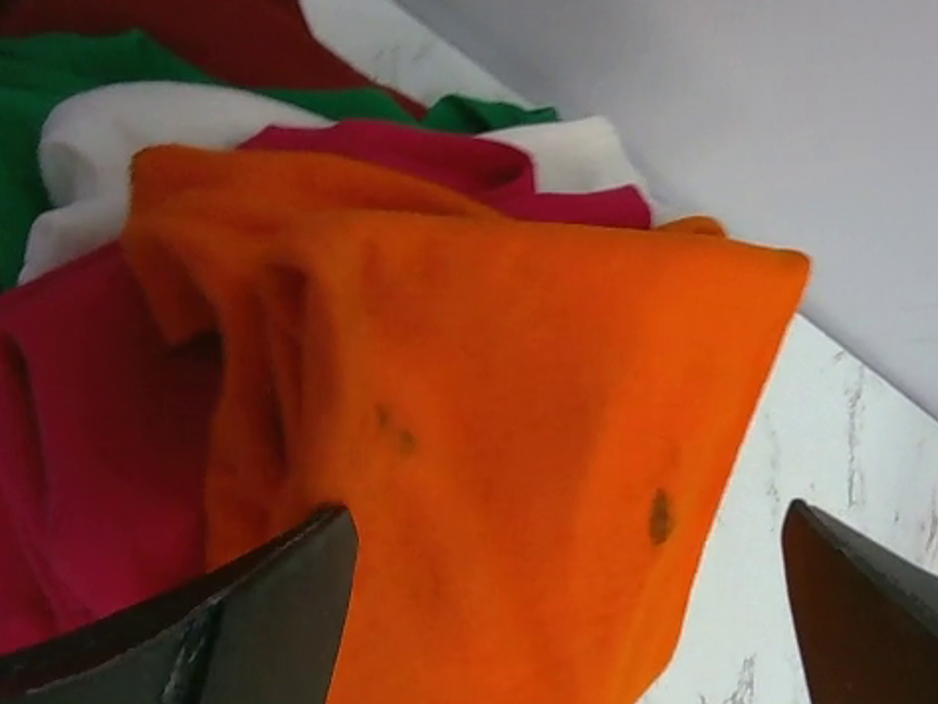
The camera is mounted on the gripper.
hand lined up w/ the orange cloth at (x=522, y=399) to within 3 centimeters? Write 1 for yes and 0 for no.
1

Would a 9 centimeters advance of the TCP along its approach vector fall short of the orange cloth at (x=522, y=399)? Write 1 for yes and 0 for no.
0

